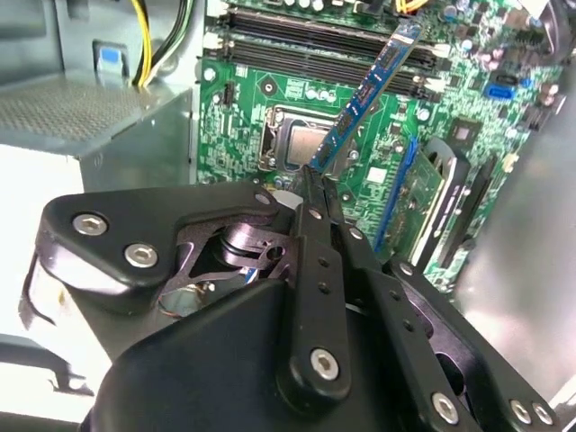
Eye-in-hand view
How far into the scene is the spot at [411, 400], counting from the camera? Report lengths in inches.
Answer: It's roughly 2.7 in from the lens.
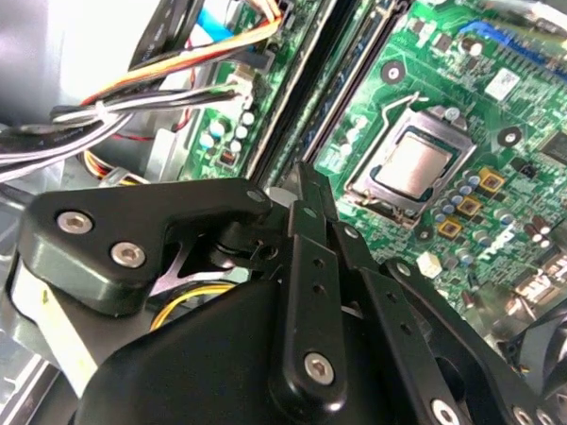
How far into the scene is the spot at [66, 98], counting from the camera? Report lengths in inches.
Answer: It's roughly 8.9 in from the lens.
